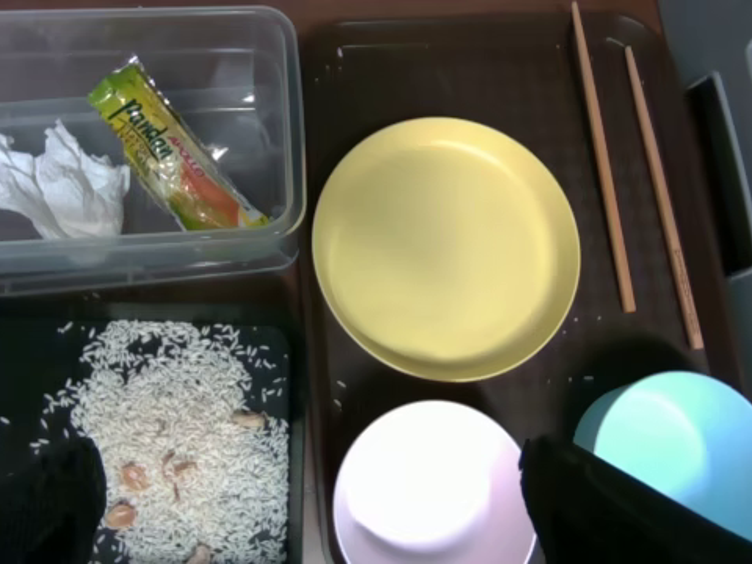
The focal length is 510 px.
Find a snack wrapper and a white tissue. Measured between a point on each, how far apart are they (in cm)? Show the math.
Snack wrapper: pixel (182, 177), depth ~ 33.9 cm
White tissue: pixel (63, 188), depth ~ 32.6 cm
Difference across the image ~ 7.4 cm
Depth difference = 33.9 - 32.6 = 1.3 cm
Distance = sqrt(difference across the image**2 + depth difference**2) = sqrt(7.4**2 + 1.3**2) = 7.5 cm
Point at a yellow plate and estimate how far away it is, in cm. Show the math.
Pixel: (447, 243)
Edge pixels: (314, 249), (578, 249)
Size in pixels = 578 - 314 = 264 px
True size ~ 18.4 cm
Distance from the camera = focal length * true size / size in pixels = 510 * 18.4 / 264 = 35.5 cm
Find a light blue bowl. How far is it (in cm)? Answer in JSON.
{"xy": [672, 428], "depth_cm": 34.2}
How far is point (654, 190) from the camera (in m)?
0.377
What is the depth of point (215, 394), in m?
0.337
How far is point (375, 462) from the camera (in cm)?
31.7
